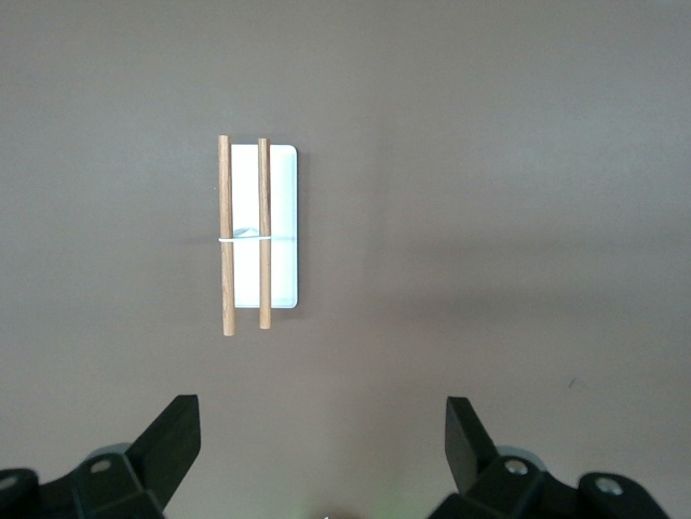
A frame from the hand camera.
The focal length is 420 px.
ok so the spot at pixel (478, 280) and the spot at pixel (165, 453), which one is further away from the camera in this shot Farther: the spot at pixel (478, 280)
